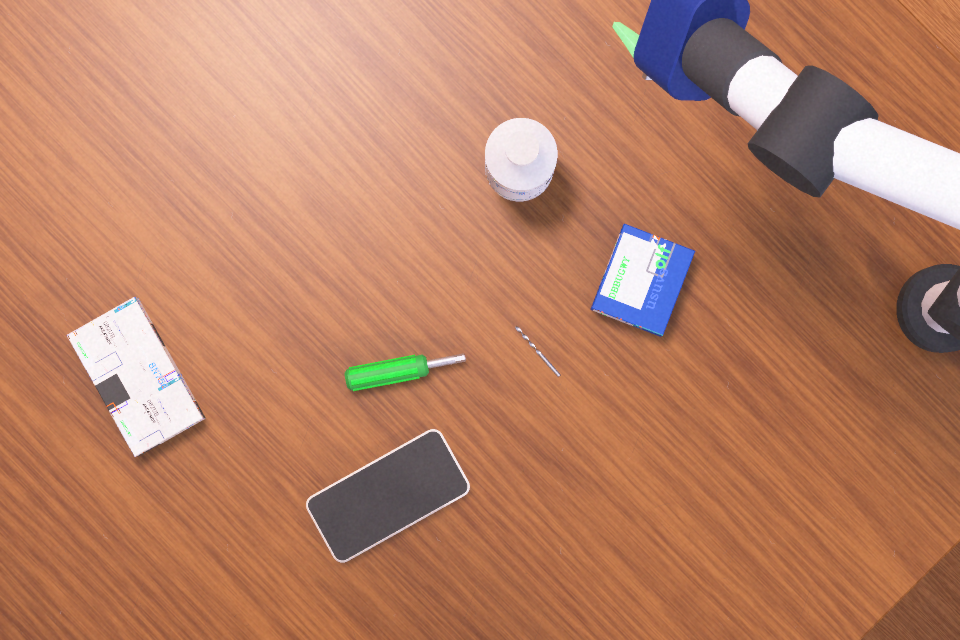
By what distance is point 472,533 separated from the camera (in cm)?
192.4

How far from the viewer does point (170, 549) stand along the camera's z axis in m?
1.924

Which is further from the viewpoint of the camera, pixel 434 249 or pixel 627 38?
pixel 434 249

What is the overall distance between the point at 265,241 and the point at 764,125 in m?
0.660

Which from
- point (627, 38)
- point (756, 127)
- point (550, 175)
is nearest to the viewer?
point (756, 127)

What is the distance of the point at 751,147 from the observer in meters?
1.425

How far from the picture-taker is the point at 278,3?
1946mm

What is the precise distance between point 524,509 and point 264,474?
24.8 centimetres

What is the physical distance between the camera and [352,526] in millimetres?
1916

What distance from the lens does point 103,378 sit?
1906 millimetres

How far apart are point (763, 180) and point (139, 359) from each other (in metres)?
0.612

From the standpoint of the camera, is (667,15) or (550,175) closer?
(667,15)

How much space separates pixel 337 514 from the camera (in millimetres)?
1917

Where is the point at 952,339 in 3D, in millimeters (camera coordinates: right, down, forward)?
(439, 18, 1896)

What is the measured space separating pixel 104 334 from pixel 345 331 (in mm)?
225

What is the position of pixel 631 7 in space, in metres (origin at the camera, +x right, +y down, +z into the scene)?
(0.144, -0.298, 1.945)

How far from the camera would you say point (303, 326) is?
193.3 centimetres
